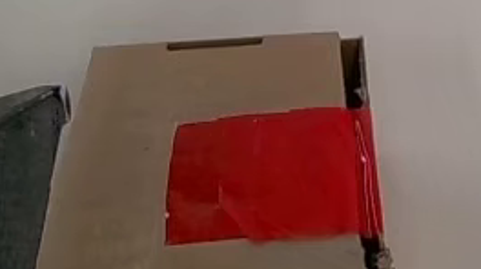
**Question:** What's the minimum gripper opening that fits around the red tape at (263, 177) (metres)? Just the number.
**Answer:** 0.06

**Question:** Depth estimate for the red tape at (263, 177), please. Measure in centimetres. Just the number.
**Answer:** 21

